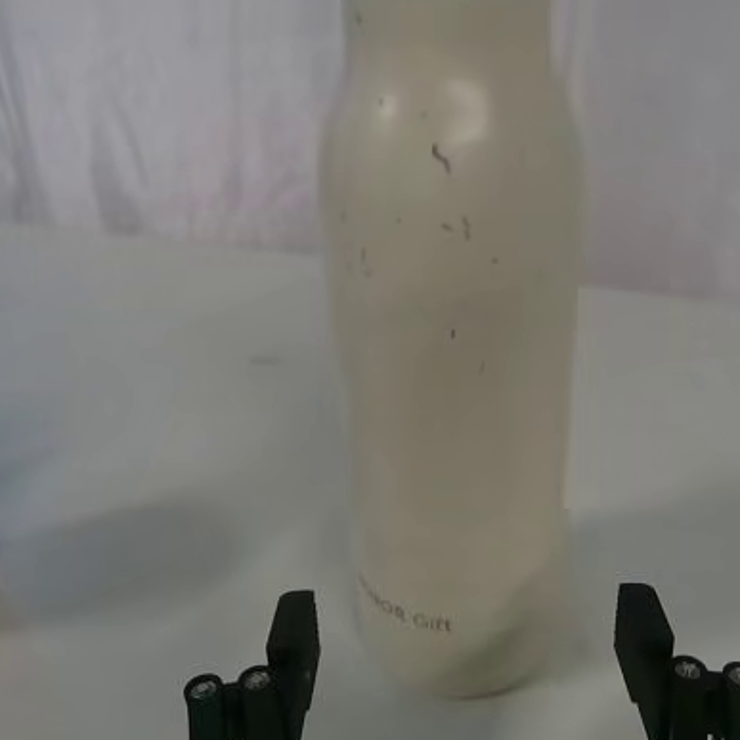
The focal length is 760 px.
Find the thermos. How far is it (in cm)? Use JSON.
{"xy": [448, 308], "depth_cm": 16.8}
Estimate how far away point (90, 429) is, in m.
0.389
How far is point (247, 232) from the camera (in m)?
0.694
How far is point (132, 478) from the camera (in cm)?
34.8
